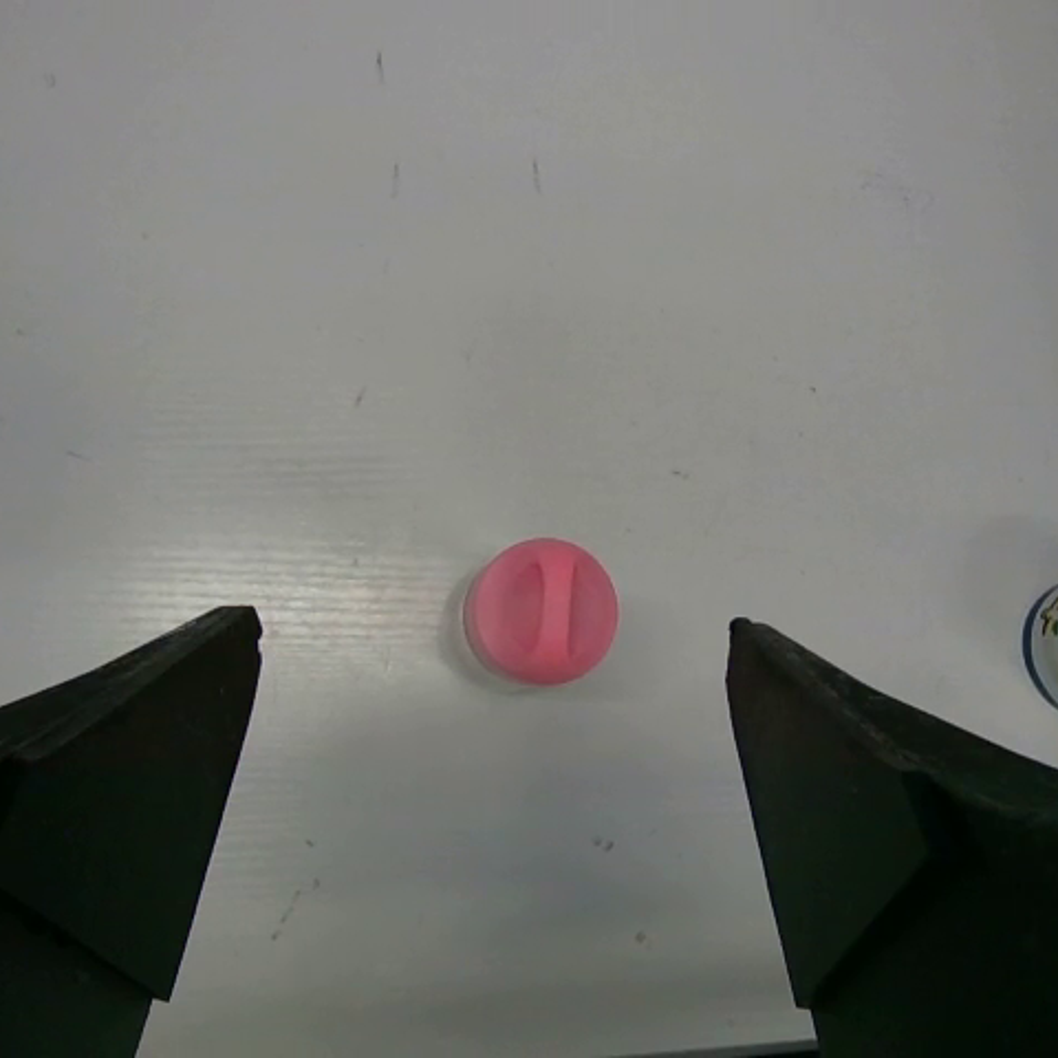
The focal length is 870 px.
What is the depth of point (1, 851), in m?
0.078
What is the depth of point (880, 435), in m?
0.398
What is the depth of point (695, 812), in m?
0.361
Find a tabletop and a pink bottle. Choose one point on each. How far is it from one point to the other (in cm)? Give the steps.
Tabletop: at (481, 221), depth ≈ 38.6 cm
Pink bottle: at (543, 611), depth ≈ 23.2 cm
Difference in the image plane ≈ 16.3 cm
Depth difference = 38.6 - 23.2 = 15.4 cm
Straight-line distance = √(difference in the image plane² + depth difference²) = √(16.3² + 15.4²) = 22.4 cm
